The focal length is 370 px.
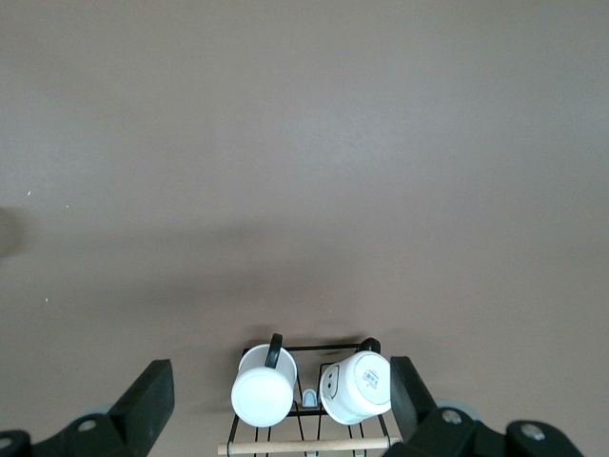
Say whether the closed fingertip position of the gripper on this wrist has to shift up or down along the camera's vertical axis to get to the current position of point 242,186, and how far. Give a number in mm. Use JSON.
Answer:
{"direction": "up", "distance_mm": 132}

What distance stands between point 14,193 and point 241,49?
1.455 ft

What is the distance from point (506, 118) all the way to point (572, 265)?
11.19 inches

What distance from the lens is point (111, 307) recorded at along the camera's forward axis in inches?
25.20

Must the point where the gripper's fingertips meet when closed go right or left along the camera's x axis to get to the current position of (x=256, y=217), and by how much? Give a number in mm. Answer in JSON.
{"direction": "left", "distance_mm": 74}

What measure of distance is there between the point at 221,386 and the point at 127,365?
17.3 cm

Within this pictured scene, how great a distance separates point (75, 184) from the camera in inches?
23.85

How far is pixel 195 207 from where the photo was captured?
2.020ft

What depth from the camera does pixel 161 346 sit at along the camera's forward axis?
0.653 m

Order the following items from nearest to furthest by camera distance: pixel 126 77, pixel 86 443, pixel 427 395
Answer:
1. pixel 86 443
2. pixel 427 395
3. pixel 126 77

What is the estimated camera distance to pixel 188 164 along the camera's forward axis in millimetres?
604

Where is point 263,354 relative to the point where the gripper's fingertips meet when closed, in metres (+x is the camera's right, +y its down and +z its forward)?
(-0.058, 0.137, 0.415)

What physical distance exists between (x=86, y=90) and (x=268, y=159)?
310 mm

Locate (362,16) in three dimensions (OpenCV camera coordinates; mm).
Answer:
(86, -333, 570)

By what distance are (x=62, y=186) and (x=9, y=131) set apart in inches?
4.55

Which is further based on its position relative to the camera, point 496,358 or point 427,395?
point 496,358

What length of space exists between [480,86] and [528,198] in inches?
8.10

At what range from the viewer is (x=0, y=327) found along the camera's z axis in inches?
25.23

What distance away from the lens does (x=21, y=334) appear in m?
0.643

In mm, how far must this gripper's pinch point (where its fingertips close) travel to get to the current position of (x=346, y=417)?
454

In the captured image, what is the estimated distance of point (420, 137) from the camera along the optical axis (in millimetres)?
603

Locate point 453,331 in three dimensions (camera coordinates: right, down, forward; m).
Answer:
(0.263, 0.183, 0.658)

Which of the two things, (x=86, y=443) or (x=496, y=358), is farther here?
(x=496, y=358)

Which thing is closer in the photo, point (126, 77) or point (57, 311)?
point (126, 77)

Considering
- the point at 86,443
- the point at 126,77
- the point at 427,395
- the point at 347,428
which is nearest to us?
the point at 86,443

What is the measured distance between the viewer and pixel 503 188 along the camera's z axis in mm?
618

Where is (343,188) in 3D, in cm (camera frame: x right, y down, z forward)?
(6.0, -6.8, 61.4)
